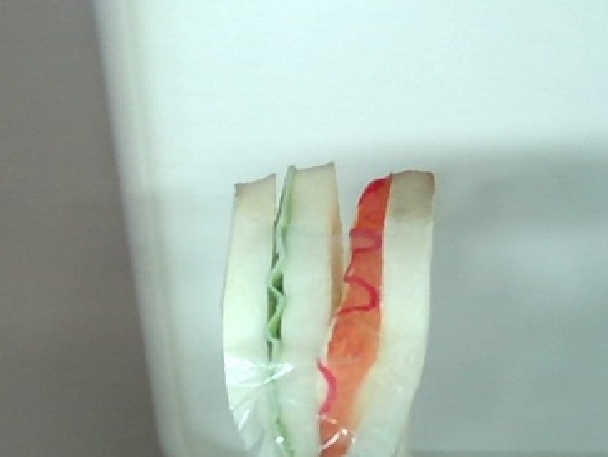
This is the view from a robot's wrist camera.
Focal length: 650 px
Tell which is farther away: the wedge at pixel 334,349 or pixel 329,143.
Pixel 329,143 is further away.

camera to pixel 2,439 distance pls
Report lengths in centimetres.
Around 31.5 centimetres.

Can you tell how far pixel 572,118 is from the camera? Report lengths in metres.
About 0.237 metres from the camera.

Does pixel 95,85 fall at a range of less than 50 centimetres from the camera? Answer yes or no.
yes

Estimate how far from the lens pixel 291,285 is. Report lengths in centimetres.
15.5 centimetres.

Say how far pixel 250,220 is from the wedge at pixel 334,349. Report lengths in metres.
About 0.042 metres apart.

